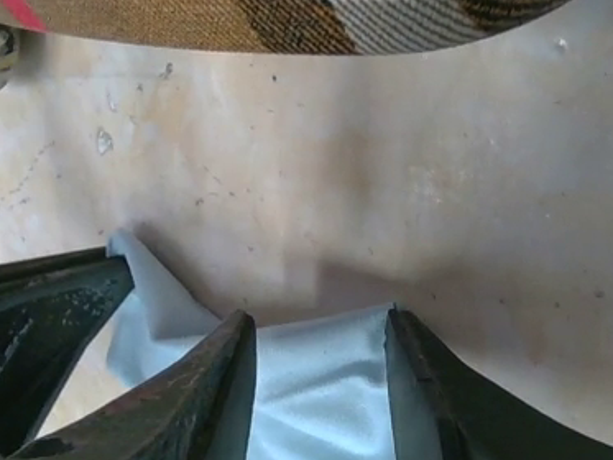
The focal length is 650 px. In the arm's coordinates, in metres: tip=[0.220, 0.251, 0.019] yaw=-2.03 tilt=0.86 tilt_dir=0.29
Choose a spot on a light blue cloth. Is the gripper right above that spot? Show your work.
Light blue cloth: pixel (321, 431)
Going straight down, the gripper lands at: (354, 308)
Offset right in the image ~ -0.009 m
Offset up in the image ~ -0.038 m
Image right, in the arm's axes = (cos(yaw), sin(yaw)) = (cos(-2.03), sin(-2.03)) = (-0.443, -0.896)
Image up, in the arm's axes = (-sin(yaw), cos(yaw)) = (0.896, -0.443)
Move = offset right * image right + offset up * image up = -0.009 * (-0.443, -0.896) + (-0.038) * (0.896, -0.443) = (-0.030, 0.025) m
New position = tip + move = (0.220, 0.251) + (-0.030, 0.025) = (0.190, 0.276) m
Length of the move = sqrt((-0.030)**2 + 0.025**2) = 0.039 m
Lined up (within 0.02 m)? 0.039 >= 0.02, so no
